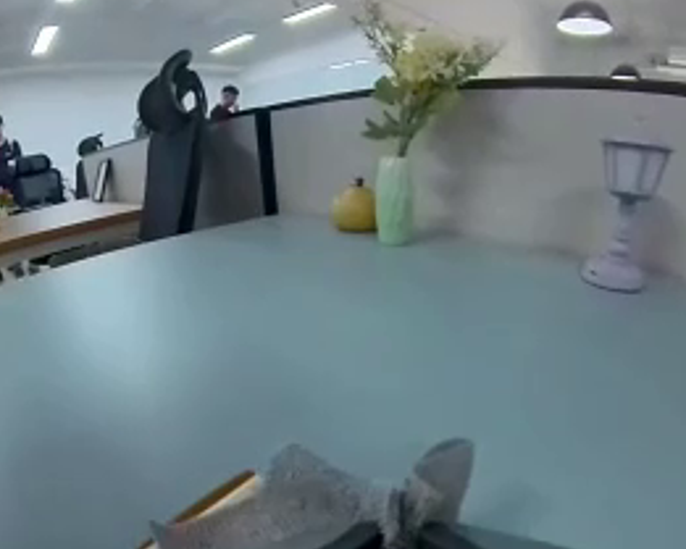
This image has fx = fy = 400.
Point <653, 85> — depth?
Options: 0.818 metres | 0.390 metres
0.390 metres
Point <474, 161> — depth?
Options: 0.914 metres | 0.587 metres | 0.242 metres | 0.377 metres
0.587 metres
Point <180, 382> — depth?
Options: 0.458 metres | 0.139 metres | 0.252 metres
0.252 metres
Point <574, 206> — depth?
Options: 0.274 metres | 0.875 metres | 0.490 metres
0.490 metres
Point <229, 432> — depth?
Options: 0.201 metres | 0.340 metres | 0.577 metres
0.201 metres
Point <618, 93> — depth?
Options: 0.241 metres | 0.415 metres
0.415 metres
